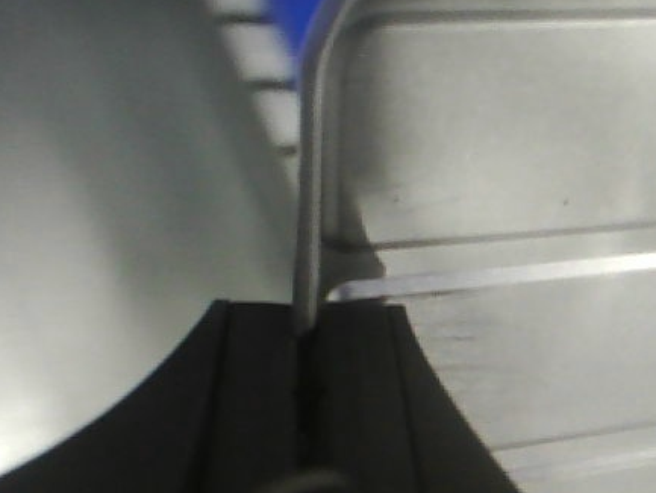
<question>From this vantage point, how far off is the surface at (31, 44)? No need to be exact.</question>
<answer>0.29 meters.</answer>
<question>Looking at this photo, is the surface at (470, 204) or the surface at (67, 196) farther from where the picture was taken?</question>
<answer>The surface at (67, 196).</answer>
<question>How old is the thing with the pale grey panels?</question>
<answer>I can't tell its age from the photo.</answer>
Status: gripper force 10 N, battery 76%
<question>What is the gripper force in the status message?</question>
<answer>The gripper force is 10 N.</answer>
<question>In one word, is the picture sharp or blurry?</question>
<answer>Blurry</answer>
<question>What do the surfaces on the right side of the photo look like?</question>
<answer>They are pale grey panels with darker lines and a light strip running across them.</answer>
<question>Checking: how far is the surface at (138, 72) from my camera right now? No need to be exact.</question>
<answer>0.30 meters.</answer>
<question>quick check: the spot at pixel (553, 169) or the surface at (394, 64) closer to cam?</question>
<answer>The surface at (394, 64).</answer>
